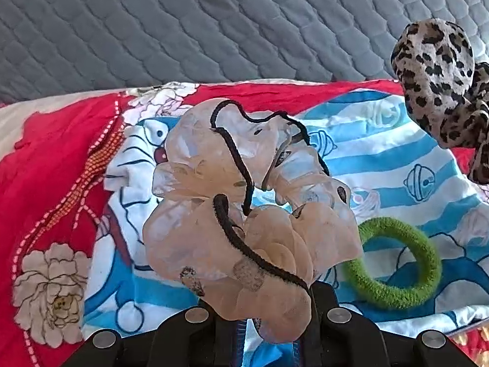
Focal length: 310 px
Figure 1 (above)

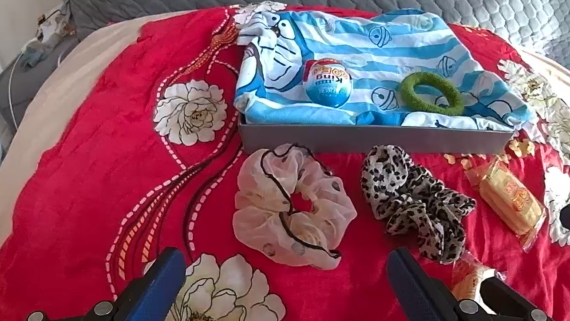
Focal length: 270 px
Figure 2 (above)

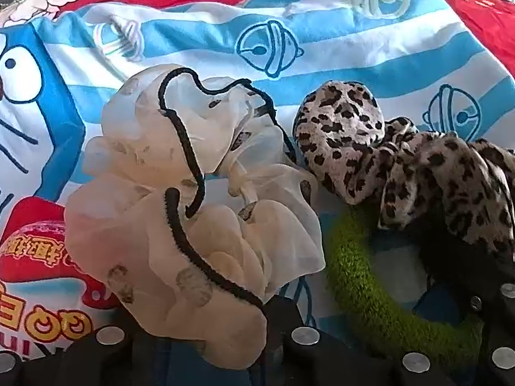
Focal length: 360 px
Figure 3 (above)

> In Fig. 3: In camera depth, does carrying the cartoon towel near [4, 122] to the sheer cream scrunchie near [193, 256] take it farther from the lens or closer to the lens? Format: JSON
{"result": "closer"}
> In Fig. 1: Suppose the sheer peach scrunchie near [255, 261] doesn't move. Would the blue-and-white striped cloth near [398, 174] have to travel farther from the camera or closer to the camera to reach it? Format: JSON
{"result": "closer"}
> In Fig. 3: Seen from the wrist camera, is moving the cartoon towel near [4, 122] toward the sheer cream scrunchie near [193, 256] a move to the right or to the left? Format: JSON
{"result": "right"}
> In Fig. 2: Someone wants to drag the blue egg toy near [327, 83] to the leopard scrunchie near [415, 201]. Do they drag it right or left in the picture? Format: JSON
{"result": "right"}
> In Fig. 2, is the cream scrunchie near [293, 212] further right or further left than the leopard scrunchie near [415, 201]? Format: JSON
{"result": "left"}
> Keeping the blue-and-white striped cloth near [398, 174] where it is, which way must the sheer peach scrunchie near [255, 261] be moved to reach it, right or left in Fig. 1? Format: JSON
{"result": "right"}
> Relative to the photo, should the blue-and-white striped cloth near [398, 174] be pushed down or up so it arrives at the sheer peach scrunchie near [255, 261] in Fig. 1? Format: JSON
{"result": "down"}
